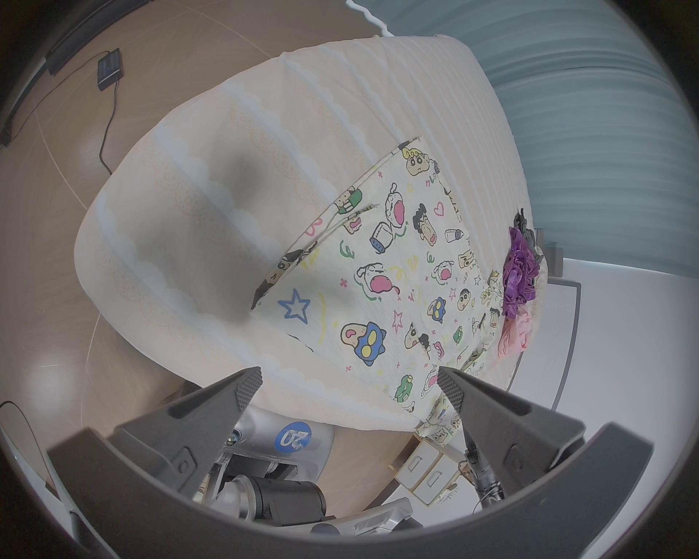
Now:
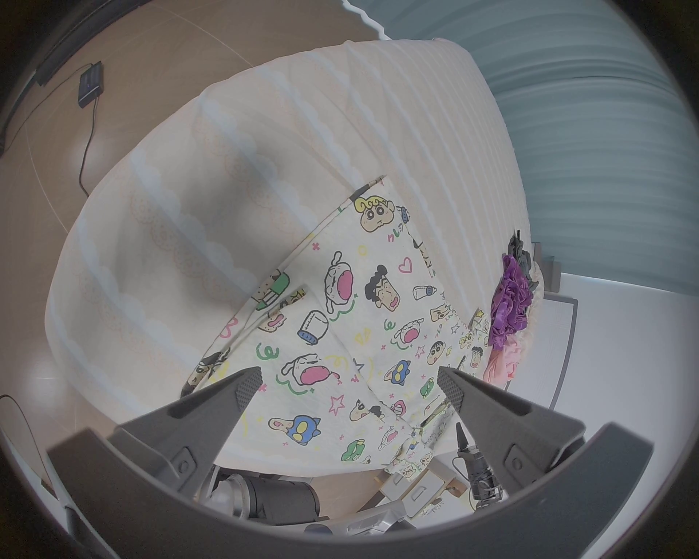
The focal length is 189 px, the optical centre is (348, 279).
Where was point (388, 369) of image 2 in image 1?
[430, 301]
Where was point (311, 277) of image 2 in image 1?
[376, 198]
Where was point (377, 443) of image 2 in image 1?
[421, 386]
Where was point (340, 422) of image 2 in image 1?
[398, 344]
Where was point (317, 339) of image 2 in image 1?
[384, 248]
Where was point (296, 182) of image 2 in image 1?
[362, 128]
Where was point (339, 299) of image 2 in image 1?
[396, 223]
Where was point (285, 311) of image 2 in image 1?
[362, 217]
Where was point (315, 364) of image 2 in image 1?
[381, 274]
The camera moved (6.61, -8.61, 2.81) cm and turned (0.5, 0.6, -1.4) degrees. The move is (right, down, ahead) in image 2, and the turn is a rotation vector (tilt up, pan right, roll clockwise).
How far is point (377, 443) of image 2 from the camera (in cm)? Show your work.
Same point in image 1: (421, 386)
Lens distortion: too large to triangulate
Depth by eye ~ 24.5 cm
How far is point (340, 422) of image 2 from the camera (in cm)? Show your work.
Same point in image 1: (398, 344)
Lens distortion: too large to triangulate
Depth by eye ~ 19.0 cm
